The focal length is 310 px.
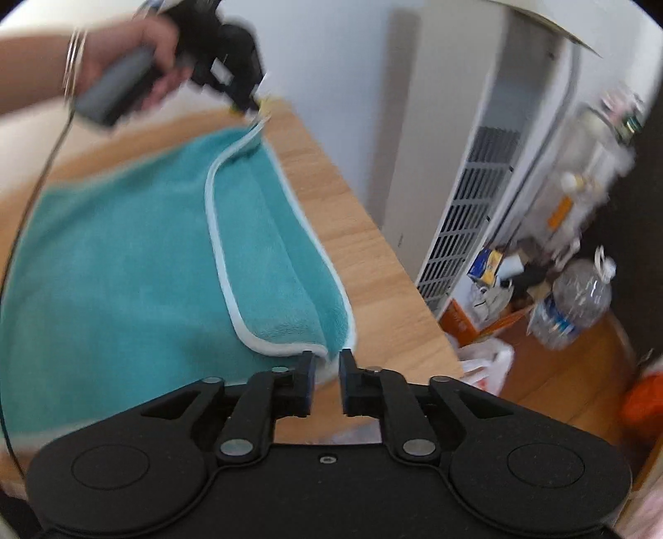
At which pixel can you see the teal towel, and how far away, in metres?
[124,257], 0.226 metres

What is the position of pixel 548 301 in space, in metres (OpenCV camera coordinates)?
(0.754, 0.054, 0.906)

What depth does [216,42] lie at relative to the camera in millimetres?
183

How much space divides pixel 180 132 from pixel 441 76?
35.3 centimetres

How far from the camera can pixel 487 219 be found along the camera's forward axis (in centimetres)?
43.9

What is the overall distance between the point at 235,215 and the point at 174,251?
62mm

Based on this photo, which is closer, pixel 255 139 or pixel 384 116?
pixel 255 139

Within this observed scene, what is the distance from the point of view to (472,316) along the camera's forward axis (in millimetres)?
816

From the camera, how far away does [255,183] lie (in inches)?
11.23

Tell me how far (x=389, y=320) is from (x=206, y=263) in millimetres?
143

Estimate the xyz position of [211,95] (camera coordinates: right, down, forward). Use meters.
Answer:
(-0.182, -0.289, 0.386)

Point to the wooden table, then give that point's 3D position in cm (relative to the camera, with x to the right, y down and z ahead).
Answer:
[365,265], at (2.6, -1.5, 24.2)

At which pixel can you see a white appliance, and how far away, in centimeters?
[468,216], 41.9 centimeters

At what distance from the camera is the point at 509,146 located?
0.32 m

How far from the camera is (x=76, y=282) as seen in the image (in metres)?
0.21

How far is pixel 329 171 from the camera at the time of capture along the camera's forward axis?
0.31 metres

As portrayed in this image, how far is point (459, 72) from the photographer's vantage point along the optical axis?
277 mm

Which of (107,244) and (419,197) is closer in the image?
(107,244)

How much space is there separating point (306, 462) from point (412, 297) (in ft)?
0.61

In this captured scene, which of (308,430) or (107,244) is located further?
(107,244)

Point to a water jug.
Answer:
(576,299)
